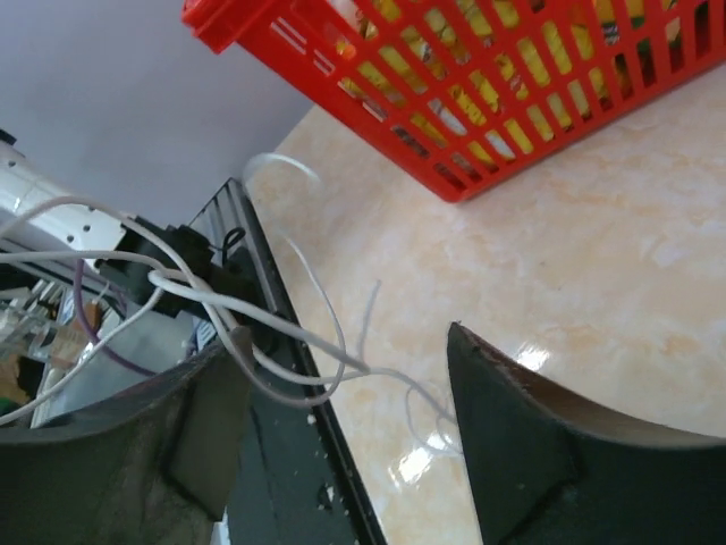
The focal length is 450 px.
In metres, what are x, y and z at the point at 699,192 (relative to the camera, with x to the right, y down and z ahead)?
(0.199, -0.050, 0.260)

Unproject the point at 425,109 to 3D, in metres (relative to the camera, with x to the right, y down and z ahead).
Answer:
(0.041, -0.108, 0.288)

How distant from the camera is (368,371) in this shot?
0.357 m

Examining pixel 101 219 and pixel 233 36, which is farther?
pixel 101 219

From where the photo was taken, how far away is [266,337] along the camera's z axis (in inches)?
17.97

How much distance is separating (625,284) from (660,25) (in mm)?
150

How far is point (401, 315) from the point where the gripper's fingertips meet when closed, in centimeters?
22.2

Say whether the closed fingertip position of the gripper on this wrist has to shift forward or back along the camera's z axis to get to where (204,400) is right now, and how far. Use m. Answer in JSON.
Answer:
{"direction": "back", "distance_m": 0.052}

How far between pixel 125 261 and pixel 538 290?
1.197ft

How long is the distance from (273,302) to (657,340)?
363 millimetres

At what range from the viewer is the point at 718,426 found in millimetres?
206

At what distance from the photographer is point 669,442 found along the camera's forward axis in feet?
0.192

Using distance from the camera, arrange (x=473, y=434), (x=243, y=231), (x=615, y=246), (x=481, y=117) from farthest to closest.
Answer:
(x=243, y=231) > (x=481, y=117) > (x=615, y=246) > (x=473, y=434)

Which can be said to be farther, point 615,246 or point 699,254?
point 615,246

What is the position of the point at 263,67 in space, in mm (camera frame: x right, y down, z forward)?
(-149, -314, 666)

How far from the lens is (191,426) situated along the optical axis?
0.295 feet

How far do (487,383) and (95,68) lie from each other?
0.694 meters

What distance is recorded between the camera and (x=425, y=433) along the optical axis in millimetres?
303

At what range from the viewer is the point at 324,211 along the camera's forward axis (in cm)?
51.6

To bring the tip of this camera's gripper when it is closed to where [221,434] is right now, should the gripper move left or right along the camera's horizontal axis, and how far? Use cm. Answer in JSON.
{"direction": "left", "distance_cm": 3.1}

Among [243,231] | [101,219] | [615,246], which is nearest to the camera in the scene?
[615,246]

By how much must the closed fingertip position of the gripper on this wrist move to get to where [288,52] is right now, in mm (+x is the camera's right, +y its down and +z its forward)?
(-37, -143, 94)

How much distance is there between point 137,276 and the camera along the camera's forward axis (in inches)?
16.25

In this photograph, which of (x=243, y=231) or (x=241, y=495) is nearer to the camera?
(x=241, y=495)

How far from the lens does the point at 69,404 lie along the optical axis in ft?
2.430

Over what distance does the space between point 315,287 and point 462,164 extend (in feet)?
0.650

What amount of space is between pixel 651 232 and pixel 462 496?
19.7cm
